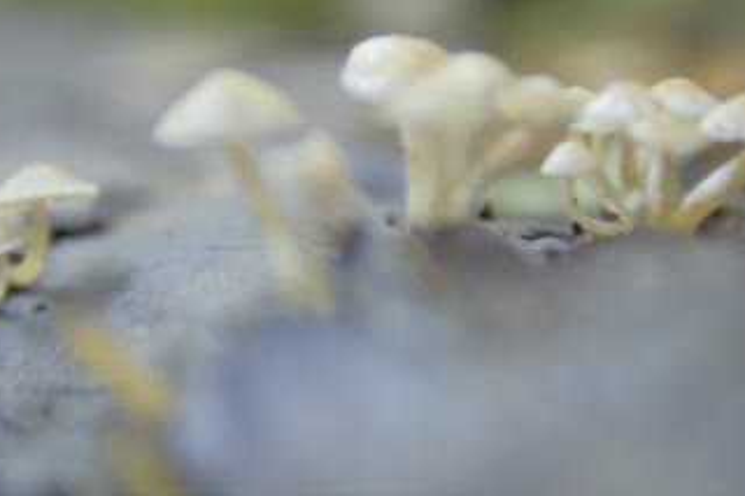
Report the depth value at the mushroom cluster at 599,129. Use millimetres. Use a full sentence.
Measured from the camera, the mushroom cluster at 599,129 is 108 millimeters away.
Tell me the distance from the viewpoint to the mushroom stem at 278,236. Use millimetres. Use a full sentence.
From where the picture was taken, the mushroom stem at 278,236 is about 105 millimeters away.
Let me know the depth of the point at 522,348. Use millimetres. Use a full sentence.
Judging by eye, the point at 522,348 is 92 millimeters from the camera.
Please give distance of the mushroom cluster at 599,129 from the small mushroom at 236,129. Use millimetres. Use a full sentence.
The estimated distance from the small mushroom at 236,129 to the mushroom cluster at 599,129 is 26 millimeters.
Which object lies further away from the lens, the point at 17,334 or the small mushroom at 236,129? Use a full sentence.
Of the point at 17,334 and the small mushroom at 236,129, the more remote from the camera is the point at 17,334.
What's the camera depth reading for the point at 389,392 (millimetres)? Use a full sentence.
The photo places the point at 389,392 at a depth of 91 millimeters.
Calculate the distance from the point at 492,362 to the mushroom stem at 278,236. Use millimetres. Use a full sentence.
The estimated distance from the mushroom stem at 278,236 to the point at 492,362 is 20 millimeters.
